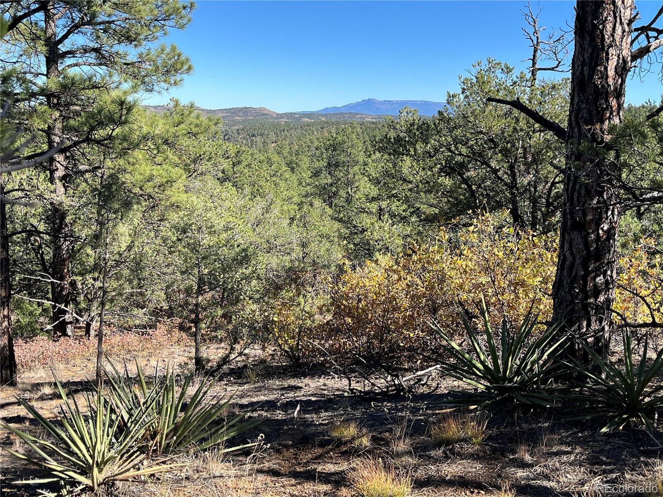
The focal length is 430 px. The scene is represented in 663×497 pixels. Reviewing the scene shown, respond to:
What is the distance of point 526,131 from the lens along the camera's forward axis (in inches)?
380

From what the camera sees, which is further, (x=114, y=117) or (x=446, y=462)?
(x=114, y=117)

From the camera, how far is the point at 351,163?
41156 millimetres

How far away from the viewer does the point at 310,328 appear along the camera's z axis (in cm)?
852

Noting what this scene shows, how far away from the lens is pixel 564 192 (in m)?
4.01

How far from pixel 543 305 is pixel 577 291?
192cm

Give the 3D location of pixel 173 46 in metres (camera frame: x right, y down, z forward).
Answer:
(-3.27, -4.17, 8.77)

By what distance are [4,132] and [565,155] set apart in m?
4.20

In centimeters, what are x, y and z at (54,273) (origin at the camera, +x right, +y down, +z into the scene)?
(-725, 67, 1112)

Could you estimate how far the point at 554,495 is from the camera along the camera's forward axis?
2.52 m

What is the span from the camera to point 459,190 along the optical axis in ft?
37.1

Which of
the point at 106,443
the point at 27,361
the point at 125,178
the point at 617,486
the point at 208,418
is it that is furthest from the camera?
the point at 27,361

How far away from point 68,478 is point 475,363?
325 centimetres

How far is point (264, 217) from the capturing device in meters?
20.5

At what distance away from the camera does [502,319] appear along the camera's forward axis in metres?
6.03

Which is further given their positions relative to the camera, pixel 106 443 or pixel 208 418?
pixel 208 418

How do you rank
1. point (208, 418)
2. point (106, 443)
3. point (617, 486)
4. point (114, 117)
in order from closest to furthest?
point (617, 486)
point (106, 443)
point (208, 418)
point (114, 117)

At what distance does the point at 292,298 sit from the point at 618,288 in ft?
18.3

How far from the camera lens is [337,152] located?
40812 mm

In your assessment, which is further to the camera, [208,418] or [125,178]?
[125,178]

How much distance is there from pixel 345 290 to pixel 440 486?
16.4 ft

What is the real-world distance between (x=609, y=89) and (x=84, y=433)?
4.95 meters

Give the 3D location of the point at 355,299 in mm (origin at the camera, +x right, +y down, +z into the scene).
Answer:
(437, 923, 7668)
